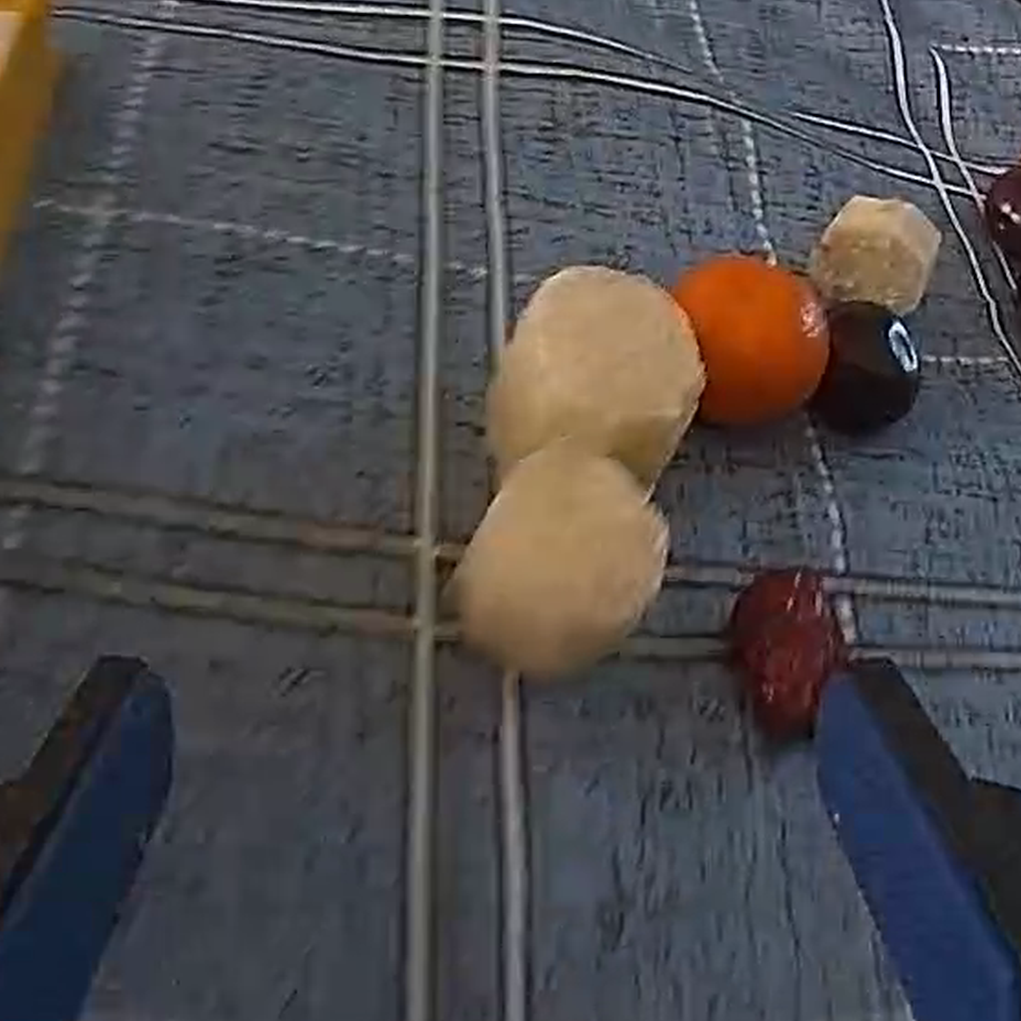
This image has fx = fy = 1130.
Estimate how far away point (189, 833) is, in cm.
15.2
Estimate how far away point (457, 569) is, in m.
0.195
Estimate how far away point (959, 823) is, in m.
0.081
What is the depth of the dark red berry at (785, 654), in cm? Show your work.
Physical size ≈ 2.1 cm
Edge pixels: (734, 674), (844, 633)
Size in pixels = √((844 - 734)² + (674 - 633)²) = 117 px
Distance from the camera = focal length · physical size / size in pixels = 1130 · 2.1 / 117 = 20.3 cm
